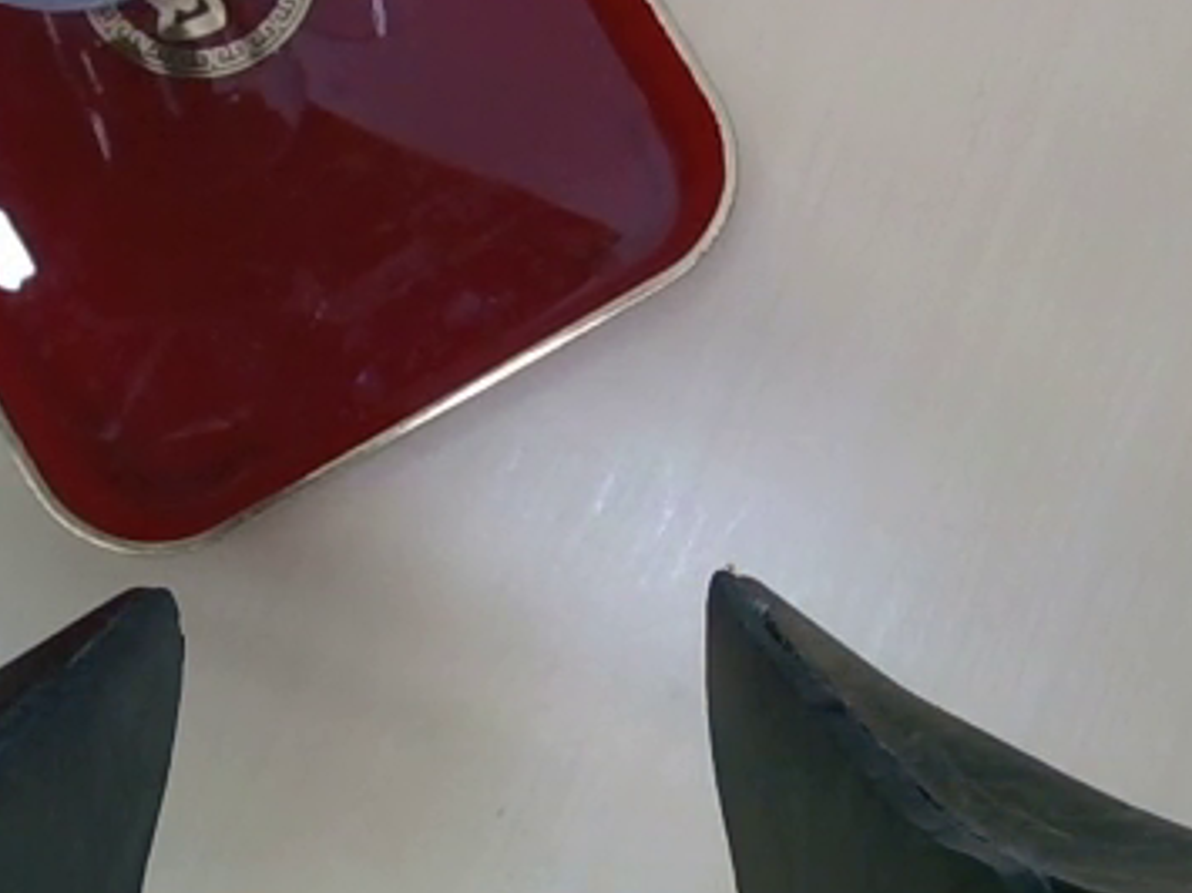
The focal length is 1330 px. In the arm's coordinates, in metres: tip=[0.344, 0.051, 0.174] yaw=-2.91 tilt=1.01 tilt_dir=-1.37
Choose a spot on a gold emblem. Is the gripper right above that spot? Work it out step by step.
Gold emblem: pixel (230, 11)
Going straight down, the gripper lands at: (430, 616)
Gap right in the picture ≈ -0.045 m
Gap up in the picture ≈ 0.137 m
Picture right, in the arm's axes = (cos(yaw), sin(yaw)) = (cos(-2.91), sin(-2.91)) = (-0.973, -0.230)
Picture up, in the arm's axes = (-sin(yaw), cos(yaw)) = (0.230, -0.973)
Move = gap right × picture right + gap up × picture up = -0.045 × (-0.973, -0.230) + 0.137 × (0.230, -0.973) = (0.075, -0.123) m
Goal = tip + move = (0.344, 0.051) + (0.075, -0.123) = (0.419, -0.072) m
Distance to move = √(0.075² + (-0.123)²) = 0.144 m
Lined up (within 0.02 m)? 0.144 ≥ 0.02, so no
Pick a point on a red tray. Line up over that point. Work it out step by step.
Red tray: pixel (230, 223)
Going straight down, the gripper lands at: (430, 616)
Gap right in the picture ≈ -0.044 m
Gap up in the picture ≈ 0.087 m
Picture right, in the arm's axes = (cos(yaw), sin(yaw)) = (cos(-2.91), sin(-2.91)) = (-0.973, -0.230)
Picture up, in the arm's axes = (-sin(yaw), cos(yaw)) = (0.230, -0.973)
Move = gap right × picture right + gap up × picture up = -0.044 × (-0.973, -0.230) + 0.087 × (0.230, -0.973) = (0.063, -0.075) m
Goal = tip + move = (0.344, 0.051) + (0.063, -0.075) = (0.407, -0.024) m
Distance to move = √(0.063² + (-0.075)²) = 0.098 m
Already lined up (within 0.02 m)? 0.098 ≥ 0.02, so no
